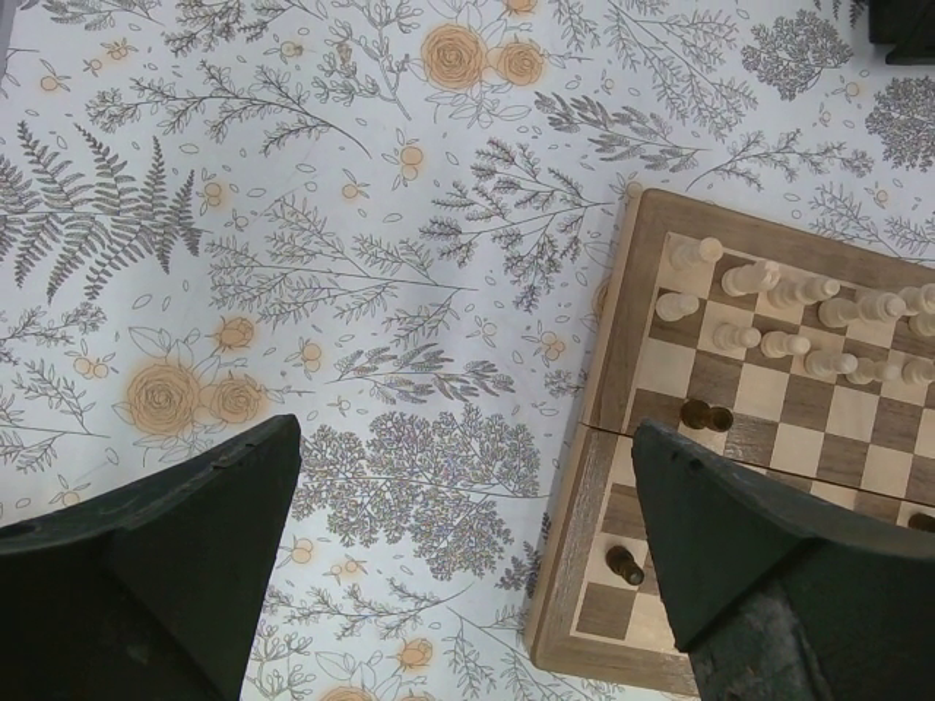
The pale pawn near column 674, row 305 — how far ahead of the fingertips along the approach axis (centimetres)? Leave out the unit.
Answer:
14
How far do I shift left or right to line up with the board near column 852, row 444 (centimetres)? Leave out the unit. Use signs: + is right.
Answer:
+24
How far does the arm still need to advance before the fingertips are even with the board near column 852, row 444 (centimetres)? Leave out the unit.
Answer:
10
Tell me whether the pale pawn near column 674, row 305 sits left of the fingers. (yes/no)
Answer:
no
